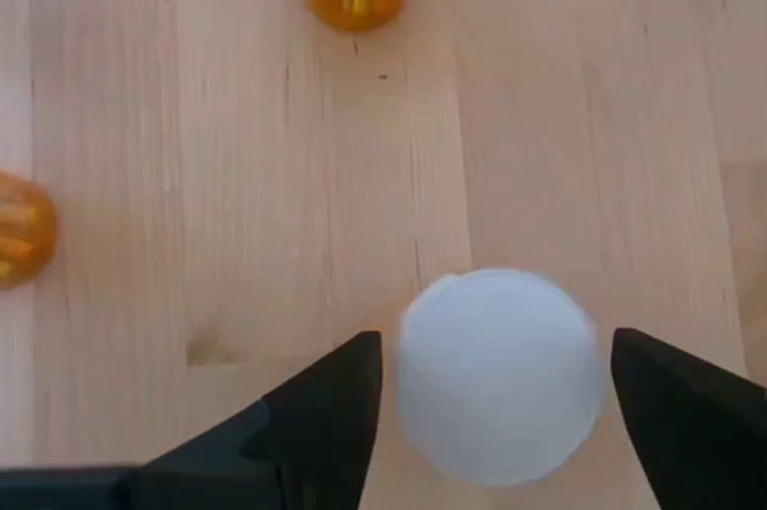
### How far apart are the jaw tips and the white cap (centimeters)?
0.4 cm.

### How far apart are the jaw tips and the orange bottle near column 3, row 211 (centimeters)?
15.4 cm.

